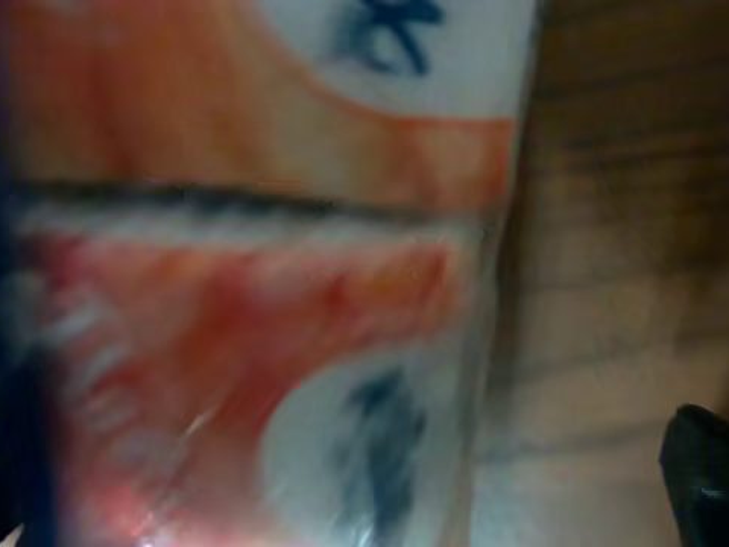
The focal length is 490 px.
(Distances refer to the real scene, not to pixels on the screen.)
distance pixel (655,32) and pixel (456,418)
Roughly is fine. Answer in a sentence.
That's roughly 95mm.
What's the z-distance of pixel (664,426) from the camera? Roughly is fine. Tell me briefly.
Roughly 118mm from the viewpoint.
Please report the distance between the lens and pixel (564,482). Roughly is fine. Answer in a sentence.
It's roughly 130mm from the lens.
What's the distance from my viewpoint to pixel (655,32)? Roughly is fine. Tell me briefly.
84mm from the camera.
